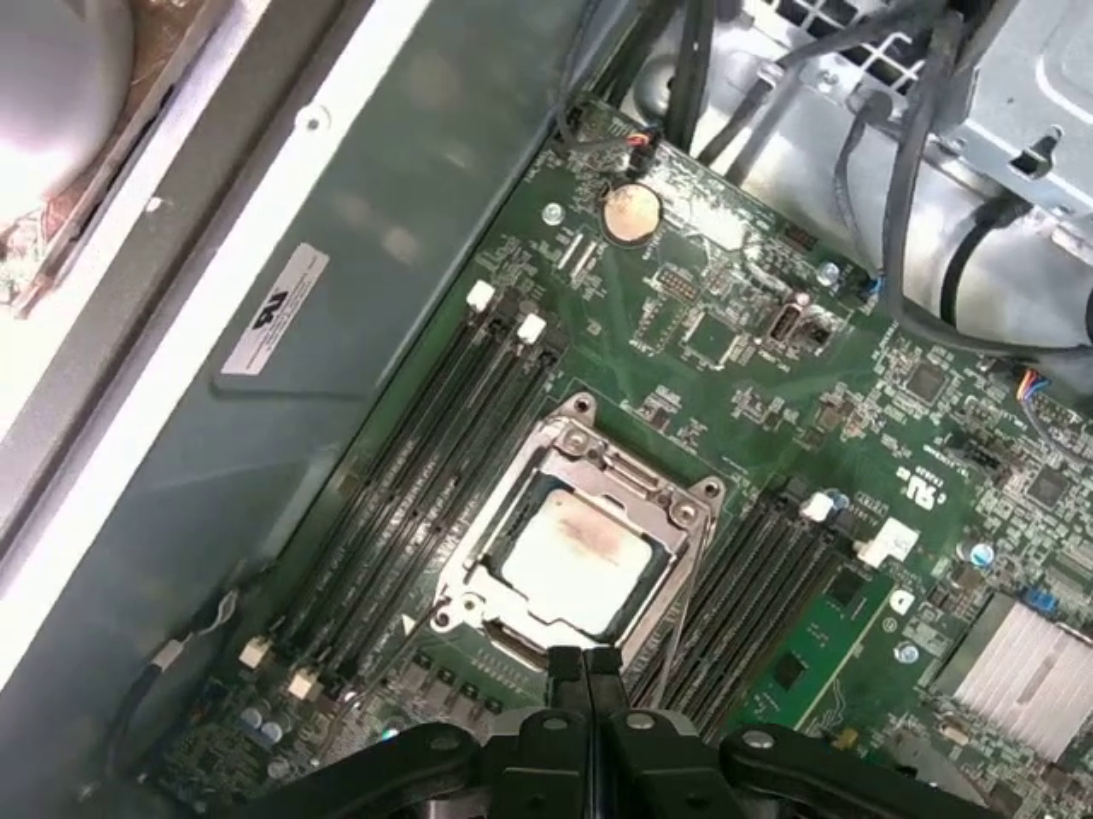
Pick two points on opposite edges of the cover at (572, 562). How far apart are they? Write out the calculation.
Physical size: about 8.3 cm
Edge pixels: (512, 658), (638, 459)
Size in pixels = sqrt((638 - 512)^2 + (658 - 459)^2) = 236 px
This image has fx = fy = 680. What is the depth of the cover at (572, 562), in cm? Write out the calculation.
Depth = focal length * physical size / size in pixels = 680 * 8.3 / 236 = 23.9 cm
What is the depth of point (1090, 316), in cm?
23.1
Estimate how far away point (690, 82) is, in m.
0.248
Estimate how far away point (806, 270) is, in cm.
24.2
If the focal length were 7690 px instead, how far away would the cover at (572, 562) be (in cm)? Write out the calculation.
Depth = focal length * physical size / size in pixels = 7690 * 8.3 / 236 = 270.5 cm
